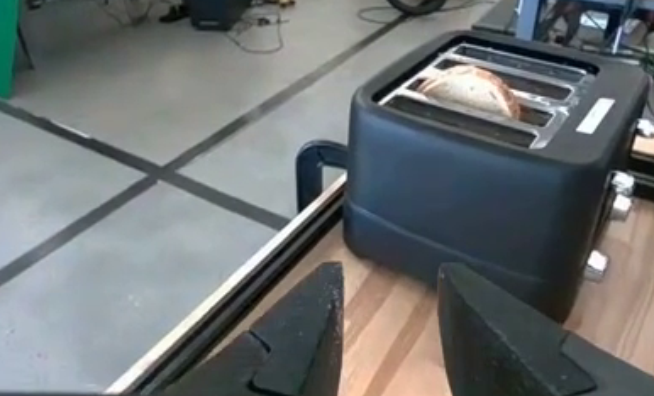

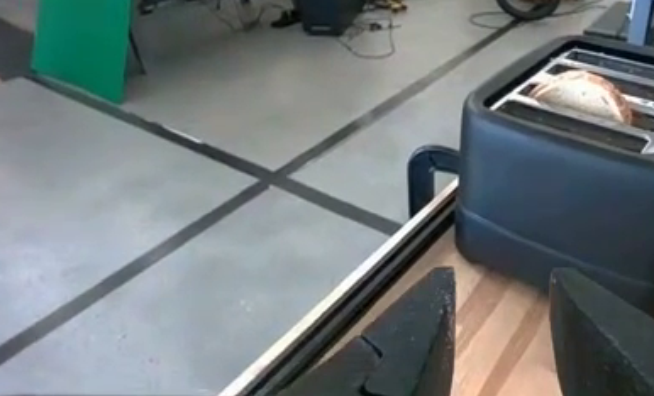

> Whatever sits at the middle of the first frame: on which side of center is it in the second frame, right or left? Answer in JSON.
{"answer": "right"}
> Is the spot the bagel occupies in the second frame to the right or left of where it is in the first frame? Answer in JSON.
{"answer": "right"}
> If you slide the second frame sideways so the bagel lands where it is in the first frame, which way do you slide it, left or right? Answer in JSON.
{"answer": "left"}
